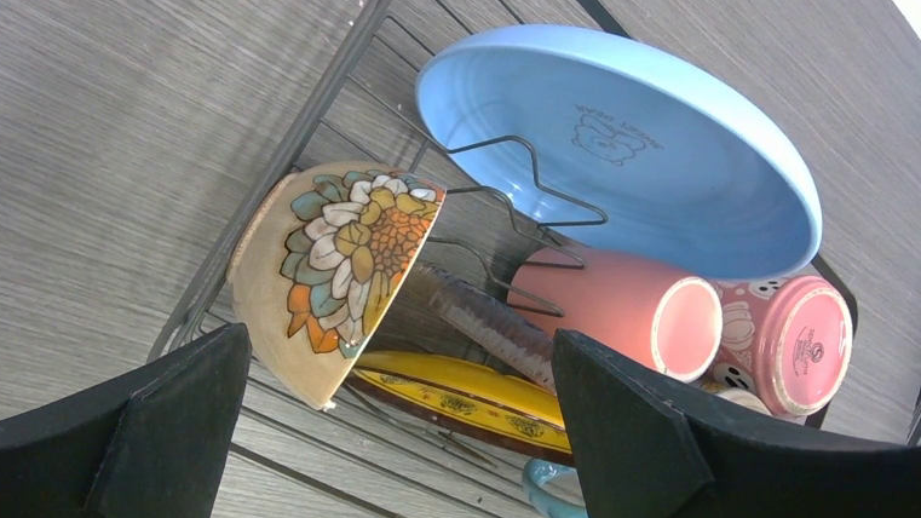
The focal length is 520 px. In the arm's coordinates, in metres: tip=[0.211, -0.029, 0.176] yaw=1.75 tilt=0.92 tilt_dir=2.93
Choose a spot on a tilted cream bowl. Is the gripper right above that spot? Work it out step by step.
Tilted cream bowl: pixel (306, 281)
Going straight down, the gripper lands at: (349, 317)
Error right in the picture ≈ -0.012 m
Error up in the picture ≈ 0.012 m
Picture right, in the arm's axes = (cos(yaw), sin(yaw)) = (cos(1.75), sin(1.75)) = (-0.178, 0.984)
Picture up, in the arm's axes = (-sin(yaw), cos(yaw)) = (-0.984, -0.178)
Move = error right * picture right + error up * picture up = -0.012 * (-0.178, 0.984) + 0.012 * (-0.984, -0.178) = (-0.010, -0.014) m
Target = tip + move = (0.211, -0.029) + (-0.010, -0.014) = (0.201, -0.043) m
Distance to move = sqrt((-0.010)^2 + (-0.014)^2) = 0.017 m
Lined up (within 0.02 m)? 0.017 < 0.02, so yes
